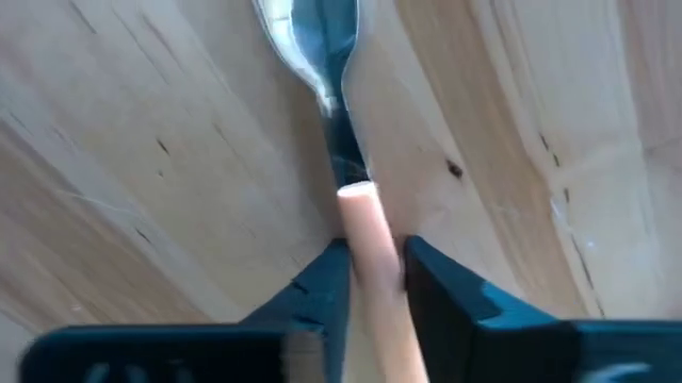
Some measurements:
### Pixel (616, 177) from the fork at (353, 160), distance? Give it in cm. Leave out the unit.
7.8

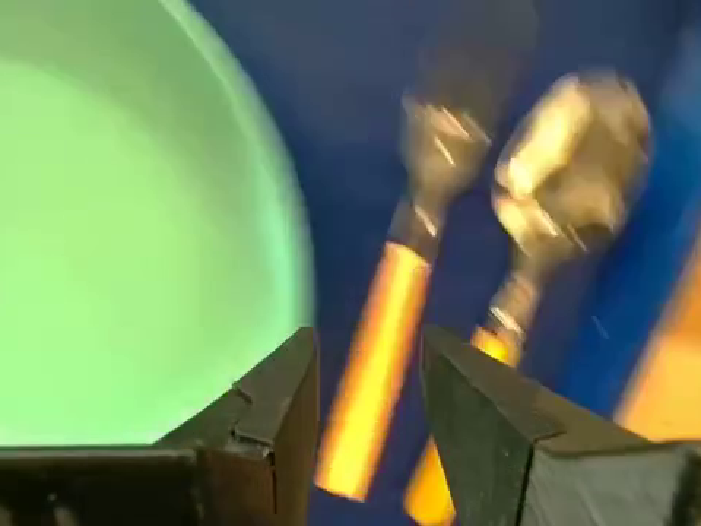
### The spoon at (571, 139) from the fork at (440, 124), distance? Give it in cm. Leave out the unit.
4.6

